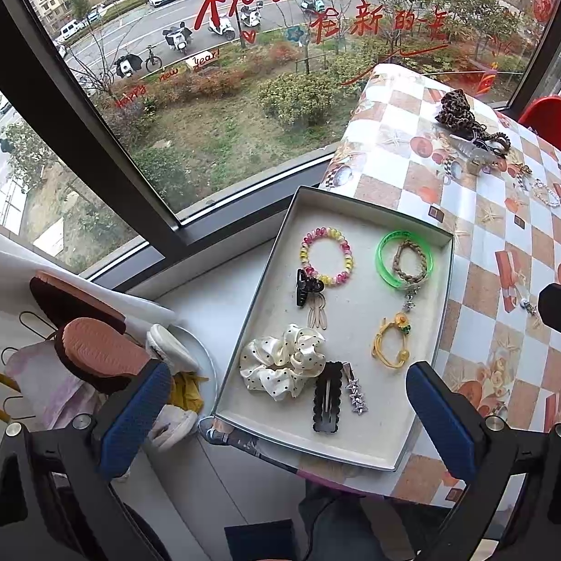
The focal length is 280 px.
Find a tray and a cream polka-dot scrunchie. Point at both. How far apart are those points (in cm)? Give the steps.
Tray: pixel (374, 440), depth ≈ 28.0 cm
Cream polka-dot scrunchie: pixel (272, 365), depth ≈ 30.1 cm
Offset in the image plane ≈ 14.9 cm
Depth offset = 30.1 - 28.0 = 2.1 cm
Distance = √(offset in the image plane² + depth offset²) = √(14.9² + 2.1²) = 15.0 cm
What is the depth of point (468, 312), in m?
0.319
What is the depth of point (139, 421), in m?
0.079
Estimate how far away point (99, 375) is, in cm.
33.0
